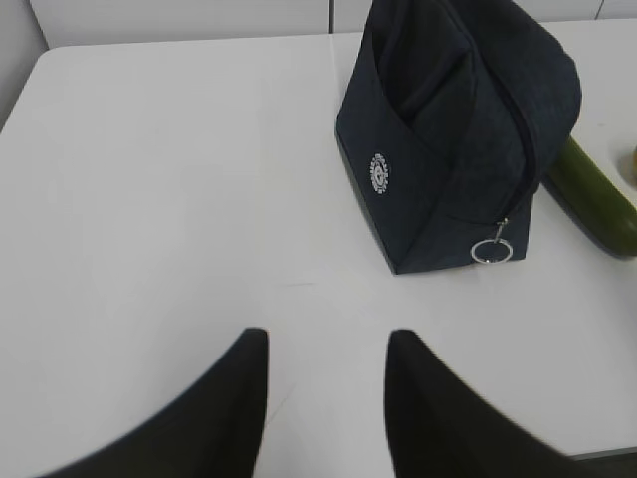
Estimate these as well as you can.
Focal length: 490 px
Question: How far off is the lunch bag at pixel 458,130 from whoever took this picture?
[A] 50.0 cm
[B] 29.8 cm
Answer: [B] 29.8 cm

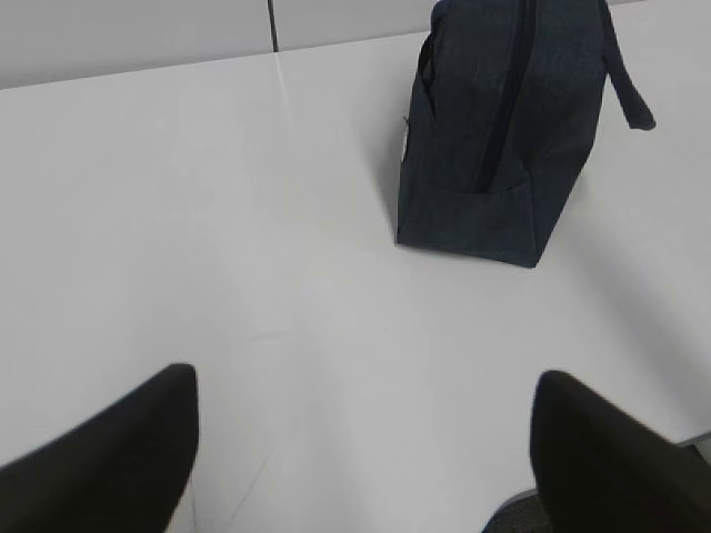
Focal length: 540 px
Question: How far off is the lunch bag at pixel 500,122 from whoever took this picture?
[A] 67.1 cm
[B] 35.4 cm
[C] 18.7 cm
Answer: [B] 35.4 cm

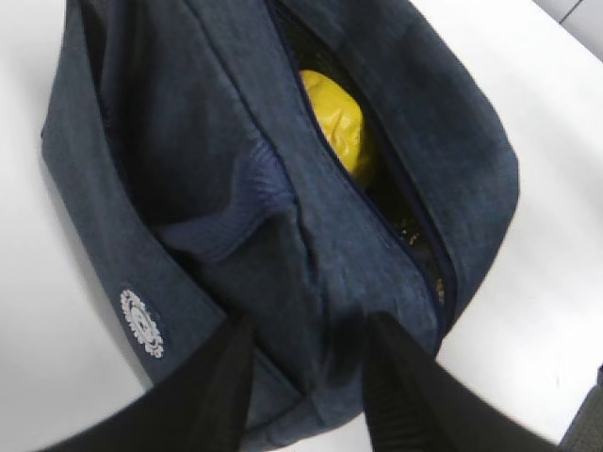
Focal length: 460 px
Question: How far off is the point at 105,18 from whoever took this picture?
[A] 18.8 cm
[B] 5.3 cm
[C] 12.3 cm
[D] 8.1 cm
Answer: [A] 18.8 cm

